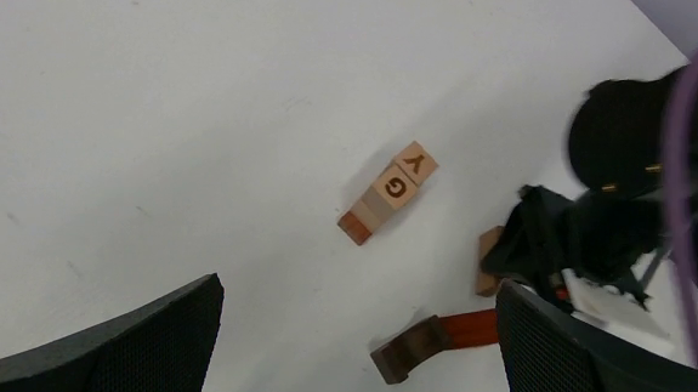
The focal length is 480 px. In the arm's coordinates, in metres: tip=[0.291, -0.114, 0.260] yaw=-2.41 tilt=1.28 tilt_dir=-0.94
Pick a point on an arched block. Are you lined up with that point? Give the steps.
Arched block: pixel (406, 353)
Spot straight below the gripper: (270, 364)
Offset right in the picture ≈ 0.111 m
Offset up in the picture ≈ 0.013 m
Picture right, in the arm's axes = (cos(yaw), sin(yaw)) = (cos(-2.41), sin(-2.41)) = (-0.744, -0.668)
Picture up, in the arm's axes = (-sin(yaw), cos(yaw)) = (0.668, -0.744)
Move = offset right × picture right + offset up × picture up = 0.111 × (-0.744, -0.668) + 0.013 × (0.668, -0.744) = (-0.074, -0.084) m
New position = tip + move = (0.291, -0.114) + (-0.074, -0.084) = (0.217, -0.198) m
Length of the move = √((-0.074)² + (-0.084)²) = 0.112 m
Lined up (within 0.02 m)? 0.112 ≥ 0.02, so no
